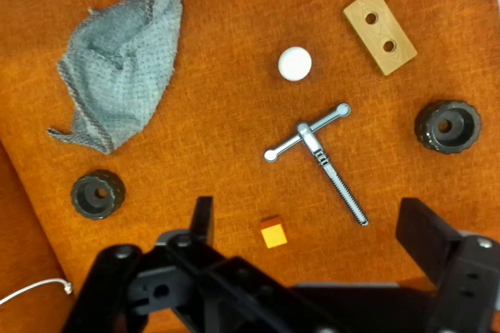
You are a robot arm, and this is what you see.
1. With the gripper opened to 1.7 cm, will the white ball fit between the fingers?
no
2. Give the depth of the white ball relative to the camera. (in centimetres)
35.5 cm
